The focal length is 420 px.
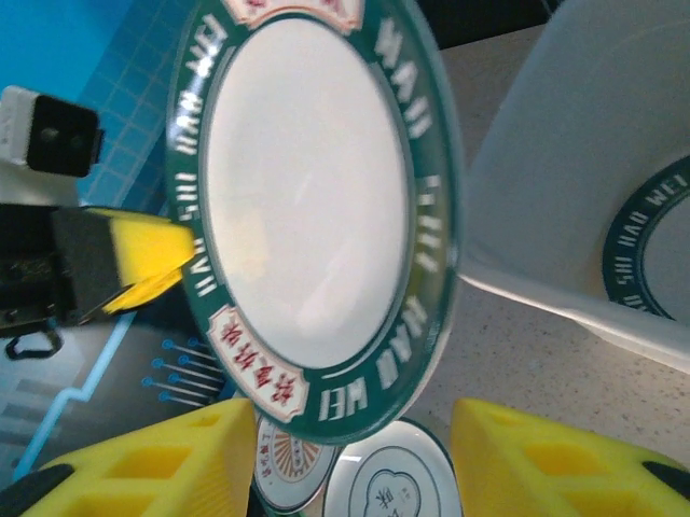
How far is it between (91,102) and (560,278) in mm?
625

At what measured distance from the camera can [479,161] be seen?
0.28 meters

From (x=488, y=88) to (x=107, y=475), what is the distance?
2.071 feet

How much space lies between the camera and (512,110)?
28.0cm

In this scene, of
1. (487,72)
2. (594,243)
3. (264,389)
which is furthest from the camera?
(487,72)

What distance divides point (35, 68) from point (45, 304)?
48.3 centimetres

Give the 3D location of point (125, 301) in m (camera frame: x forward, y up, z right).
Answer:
(0.226, -0.021, -0.119)

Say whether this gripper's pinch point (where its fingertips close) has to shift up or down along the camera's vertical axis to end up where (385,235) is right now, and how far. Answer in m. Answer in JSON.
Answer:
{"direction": "up", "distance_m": 0.043}

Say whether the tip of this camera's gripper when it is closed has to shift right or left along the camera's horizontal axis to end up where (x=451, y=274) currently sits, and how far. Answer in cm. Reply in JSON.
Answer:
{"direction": "right", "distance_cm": 2.4}

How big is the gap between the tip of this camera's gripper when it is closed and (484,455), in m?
0.03

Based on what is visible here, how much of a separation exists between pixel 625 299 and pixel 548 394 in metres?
0.10

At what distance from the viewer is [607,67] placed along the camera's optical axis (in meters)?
0.30

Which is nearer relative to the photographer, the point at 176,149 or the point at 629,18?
the point at 176,149

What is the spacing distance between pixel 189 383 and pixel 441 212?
754 mm

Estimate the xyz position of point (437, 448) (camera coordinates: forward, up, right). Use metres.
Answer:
(0.396, -0.175, 0.085)

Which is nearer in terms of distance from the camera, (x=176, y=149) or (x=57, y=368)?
(x=176, y=149)

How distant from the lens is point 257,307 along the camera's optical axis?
198 mm

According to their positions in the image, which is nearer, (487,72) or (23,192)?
(23,192)

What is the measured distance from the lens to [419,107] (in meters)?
0.10

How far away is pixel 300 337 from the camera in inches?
6.86

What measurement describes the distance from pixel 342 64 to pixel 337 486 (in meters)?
0.46

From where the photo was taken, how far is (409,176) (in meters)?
0.11

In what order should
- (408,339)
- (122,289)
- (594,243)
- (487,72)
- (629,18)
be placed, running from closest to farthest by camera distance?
(408,339) < (122,289) < (629,18) < (594,243) < (487,72)

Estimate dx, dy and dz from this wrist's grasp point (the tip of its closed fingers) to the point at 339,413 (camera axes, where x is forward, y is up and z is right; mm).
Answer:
(51, -17, -4)

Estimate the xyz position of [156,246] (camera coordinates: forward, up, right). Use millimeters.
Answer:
(211, 8, -95)

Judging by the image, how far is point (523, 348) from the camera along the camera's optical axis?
392 mm

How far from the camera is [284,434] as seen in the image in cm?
58.3
